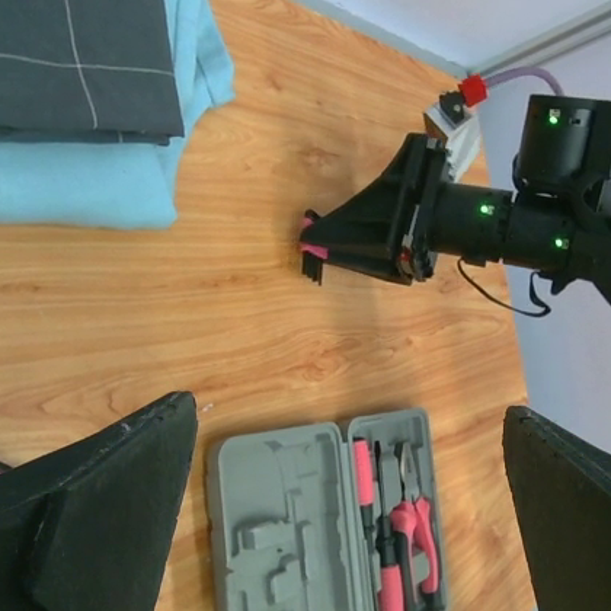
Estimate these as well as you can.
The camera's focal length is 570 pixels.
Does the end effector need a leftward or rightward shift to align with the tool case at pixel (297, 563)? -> left
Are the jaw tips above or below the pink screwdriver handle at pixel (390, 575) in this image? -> above
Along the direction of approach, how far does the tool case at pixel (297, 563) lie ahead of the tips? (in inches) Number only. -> 2.4
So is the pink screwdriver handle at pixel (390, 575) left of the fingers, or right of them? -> right
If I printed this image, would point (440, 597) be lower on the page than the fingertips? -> yes
